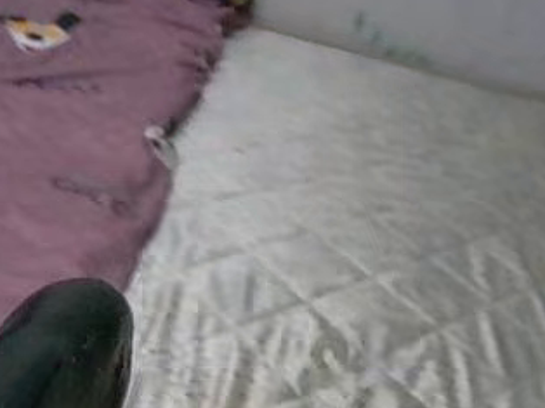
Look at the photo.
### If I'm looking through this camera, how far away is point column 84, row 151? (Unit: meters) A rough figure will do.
0.81 m

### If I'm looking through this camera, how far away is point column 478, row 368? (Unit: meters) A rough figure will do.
0.67 m

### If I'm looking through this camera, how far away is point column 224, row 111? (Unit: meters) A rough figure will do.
1.04 m

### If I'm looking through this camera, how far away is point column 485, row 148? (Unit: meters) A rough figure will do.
1.13 m

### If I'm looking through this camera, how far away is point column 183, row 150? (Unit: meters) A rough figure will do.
0.92 m

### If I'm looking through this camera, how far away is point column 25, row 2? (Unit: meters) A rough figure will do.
1.12 m

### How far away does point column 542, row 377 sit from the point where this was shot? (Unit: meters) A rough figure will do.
0.68 m

